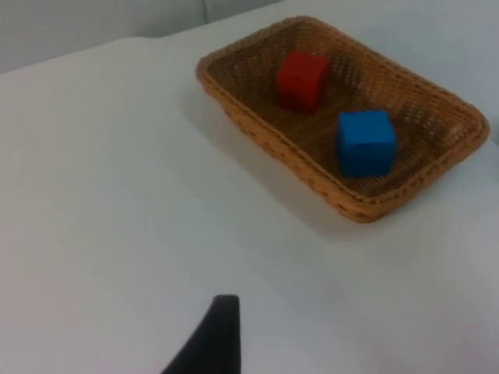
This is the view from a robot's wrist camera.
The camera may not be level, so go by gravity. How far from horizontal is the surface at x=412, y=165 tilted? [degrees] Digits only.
3
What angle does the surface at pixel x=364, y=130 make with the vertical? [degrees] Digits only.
90
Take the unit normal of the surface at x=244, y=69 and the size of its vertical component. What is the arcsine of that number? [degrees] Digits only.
16
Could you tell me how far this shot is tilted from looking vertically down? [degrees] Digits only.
41
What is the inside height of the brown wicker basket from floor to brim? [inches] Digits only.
2.2
